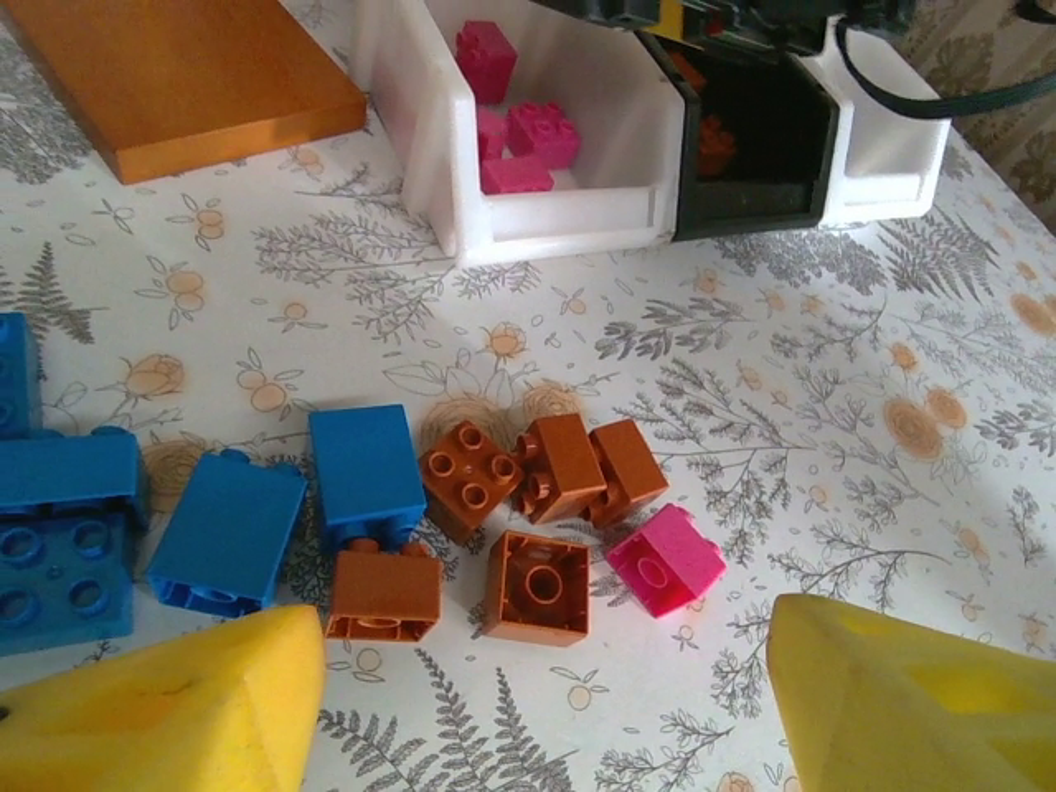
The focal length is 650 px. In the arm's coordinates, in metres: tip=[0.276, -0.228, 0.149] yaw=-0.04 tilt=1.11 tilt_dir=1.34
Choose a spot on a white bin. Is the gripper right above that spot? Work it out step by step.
White bin: pixel (545, 215)
Spot straight below the gripper: (393, 747)
Gap right in the picture ≈ 0.034 m
Gap up in the picture ≈ 0.207 m
Picture right, in the arm's axes = (cos(yaw), sin(yaw)) = (cos(-0.04), sin(-0.04)) = (0.999, -0.040)
Picture up, in the arm's axes = (-sin(yaw), cos(yaw)) = (0.040, 0.999)
Move = gap right · picture right + gap up · picture up = 0.034 · (0.999, -0.040) + 0.207 · (0.040, 0.999) = (0.042, 0.205) m
New position = tip + move = (0.276, -0.228) + (0.042, 0.205) = (0.318, -0.023) m
Length of the move = √(0.042² + 0.205²) = 0.209 m
Lined up (within 0.02 m)? 0.209 ≥ 0.02, so no
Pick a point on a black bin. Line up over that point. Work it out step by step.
Black bin: pixel (751, 157)
Spot straight below the gripper: (393, 747)
Gap right in the picture ≈ 0.176 m
Gap up in the picture ≈ 0.329 m
Picture right, in the arm's axes = (cos(yaw), sin(yaw)) = (cos(-0.04), sin(-0.04)) = (0.999, -0.040)
Picture up, in the arm's axes = (-sin(yaw), cos(yaw)) = (0.040, 0.999)
Move = gap right · picture right + gap up · picture up = 0.176 · (0.999, -0.040) + 0.329 · (0.040, 0.999) = (0.189, 0.322) m
New position = tip + move = (0.276, -0.228) + (0.189, 0.322) = (0.465, 0.094) m
Length of the move = √(0.189² + 0.322²) = 0.373 m
Lined up already (within 0.02 m)? 0.373 ≥ 0.02, so no
